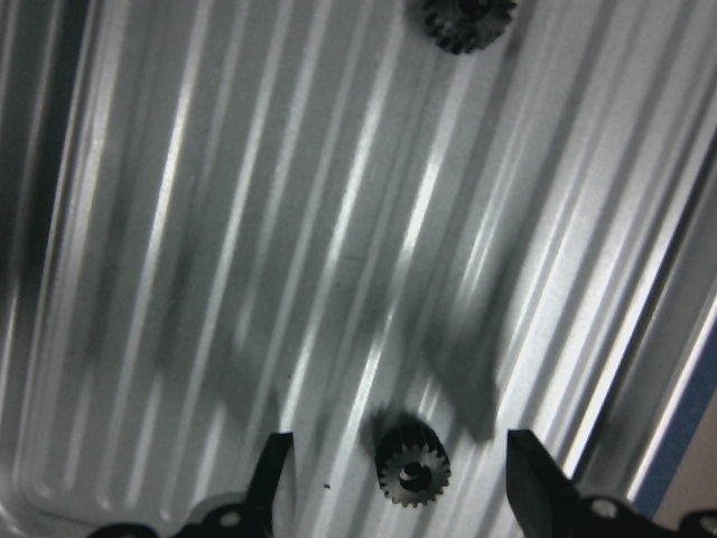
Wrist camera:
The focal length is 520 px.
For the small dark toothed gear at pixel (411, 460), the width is 21 mm.
